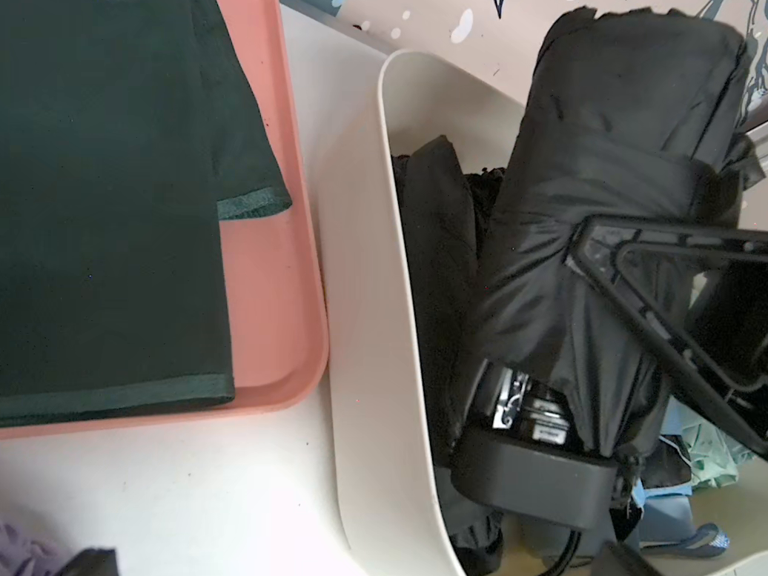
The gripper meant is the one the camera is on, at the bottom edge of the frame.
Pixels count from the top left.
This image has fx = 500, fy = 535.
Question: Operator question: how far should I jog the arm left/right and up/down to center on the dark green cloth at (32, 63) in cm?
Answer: 13.6 centimetres to the left / 7.1 centimetres up

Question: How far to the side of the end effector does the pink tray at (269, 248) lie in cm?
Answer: 4.4 centimetres to the left

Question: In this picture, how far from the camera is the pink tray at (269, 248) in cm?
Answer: 25.2 centimetres

